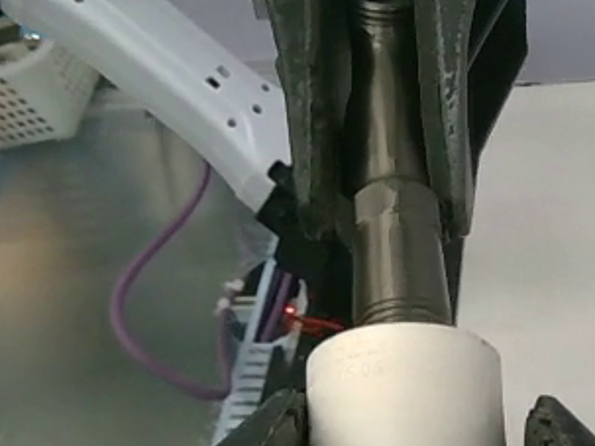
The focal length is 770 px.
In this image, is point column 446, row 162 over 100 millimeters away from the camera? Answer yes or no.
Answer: yes
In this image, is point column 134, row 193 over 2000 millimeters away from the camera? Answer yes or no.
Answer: no
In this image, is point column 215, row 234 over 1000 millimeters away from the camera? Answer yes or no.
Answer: no
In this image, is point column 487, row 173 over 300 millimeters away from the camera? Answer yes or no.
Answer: yes
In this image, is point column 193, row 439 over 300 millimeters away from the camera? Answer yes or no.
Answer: yes
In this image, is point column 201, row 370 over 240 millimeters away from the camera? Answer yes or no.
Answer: yes
